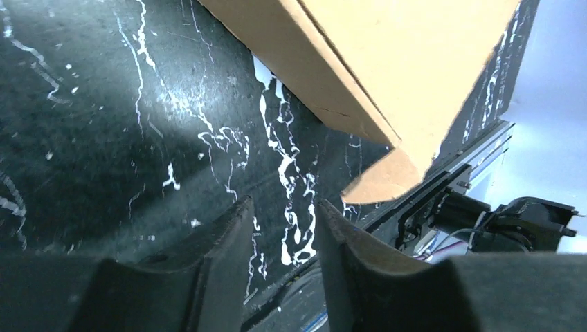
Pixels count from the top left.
Q1. How far off is the box at [387, 55] from whoever took this picture? Answer in a sentence.
A1. The camera depth at the box at [387, 55] is 149 millimeters.

Q2. Give me the direct distance from the surface at [265, 299] to the box at [387, 55]. Answer in a sentence.
A2. The distance from the surface at [265, 299] to the box at [387, 55] is 215 millimeters.

Q3. Give the depth of the surface at [528, 128] relative to the camera. Answer in a sentence.
A3. In this image, the depth of the surface at [528, 128] is roughly 568 millimeters.

Q4. Depth of the surface at [382, 105] from the viewer? Answer in a sentence.
A4. Judging by eye, the surface at [382, 105] is 160 millimeters from the camera.

Q5. What's the camera's distance to the surface at [265, 299]? Answer in a sentence.
A5. The camera sees the surface at [265, 299] at a depth of 260 millimeters.

Q6. Camera distance of the surface at [504, 228]? Answer in a sentence.
A6. Relative to the camera, the surface at [504, 228] sits at a depth of 361 millimeters.

Q7. which one is more distant the surface at [212, 106] or the surface at [425, 213]
Answer in a sentence.
A7. Of the surface at [212, 106] and the surface at [425, 213], the more distant from the viewpoint is the surface at [425, 213].

Q8. What depth would a depth sensor at the camera report for the surface at [16, 149]? Answer in a sentence.
A8. The camera is separated from the surface at [16, 149] by 116 millimeters.

